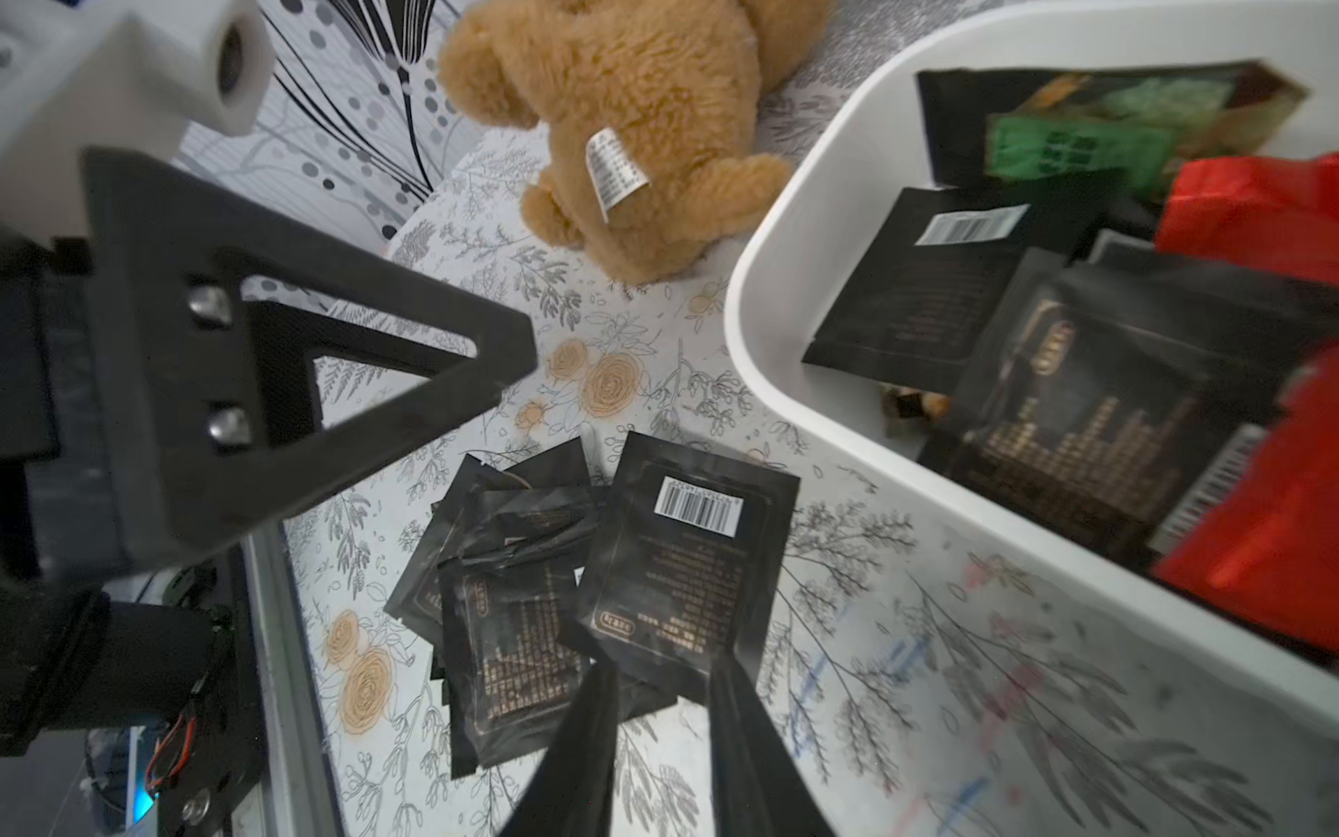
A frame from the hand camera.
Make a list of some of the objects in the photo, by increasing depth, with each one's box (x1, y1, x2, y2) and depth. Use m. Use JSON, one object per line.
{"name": "black packet", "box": [918, 250, 1321, 568], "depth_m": 0.128}
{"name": "green packet", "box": [916, 61, 1310, 187], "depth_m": 0.140}
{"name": "black packet", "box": [1101, 193, 1162, 242], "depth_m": 0.148}
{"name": "black packet", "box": [916, 61, 1286, 187], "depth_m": 0.158}
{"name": "green packet", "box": [986, 114, 1178, 199], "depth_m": 0.164}
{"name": "black packet", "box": [803, 172, 1124, 393], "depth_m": 0.174}
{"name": "brown teddy bear", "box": [439, 0, 834, 285], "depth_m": 0.186}
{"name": "black packet", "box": [440, 533, 676, 767], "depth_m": 0.189}
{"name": "black packet", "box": [560, 432, 800, 704], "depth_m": 0.192}
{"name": "black packet", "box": [439, 486, 607, 566], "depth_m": 0.218}
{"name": "black packet", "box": [384, 438, 590, 646], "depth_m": 0.222}

